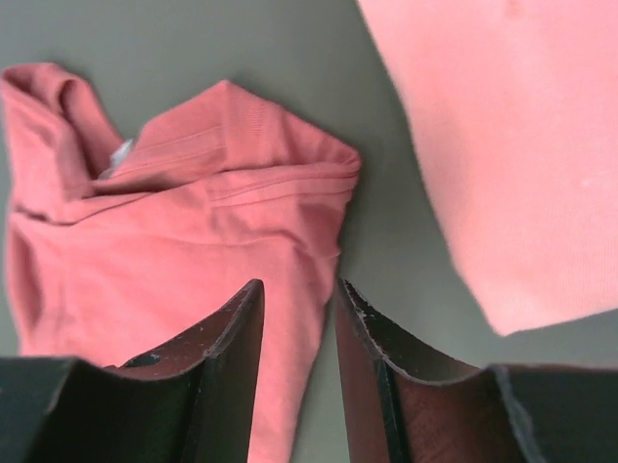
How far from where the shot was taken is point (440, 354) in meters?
0.082

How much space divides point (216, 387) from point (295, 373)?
0.431 feet

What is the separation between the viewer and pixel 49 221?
232mm

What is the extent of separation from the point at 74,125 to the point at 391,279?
0.214 metres

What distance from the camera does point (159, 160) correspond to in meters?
0.193

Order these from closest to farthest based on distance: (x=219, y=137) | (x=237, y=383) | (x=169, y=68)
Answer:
(x=237, y=383)
(x=219, y=137)
(x=169, y=68)

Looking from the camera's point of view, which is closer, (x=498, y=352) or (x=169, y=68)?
(x=498, y=352)

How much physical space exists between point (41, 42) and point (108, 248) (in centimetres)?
14.9

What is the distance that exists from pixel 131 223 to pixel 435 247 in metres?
0.154

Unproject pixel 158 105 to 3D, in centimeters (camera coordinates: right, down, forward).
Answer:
(-8.4, -7.1, 21.5)

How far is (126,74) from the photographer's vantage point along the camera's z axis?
0.221 metres

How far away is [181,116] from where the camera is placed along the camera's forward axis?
0.190 m

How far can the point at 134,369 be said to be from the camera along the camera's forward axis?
0.066 meters

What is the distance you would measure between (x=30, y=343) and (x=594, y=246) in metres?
0.331

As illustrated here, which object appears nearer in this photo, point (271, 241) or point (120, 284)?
point (271, 241)

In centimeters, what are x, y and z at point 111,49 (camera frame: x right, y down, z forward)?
(-11.6, -10.7, 22.4)

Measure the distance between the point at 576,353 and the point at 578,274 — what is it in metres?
0.044

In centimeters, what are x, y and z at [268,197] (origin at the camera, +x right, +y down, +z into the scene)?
(-1.8, -1.5, 17.1)

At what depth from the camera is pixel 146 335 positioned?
22.0 centimetres

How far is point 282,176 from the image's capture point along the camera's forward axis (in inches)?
6.52

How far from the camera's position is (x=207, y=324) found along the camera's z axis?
99mm

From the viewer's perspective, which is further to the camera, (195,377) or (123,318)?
(123,318)

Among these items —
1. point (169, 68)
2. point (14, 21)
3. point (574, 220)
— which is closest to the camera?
point (574, 220)
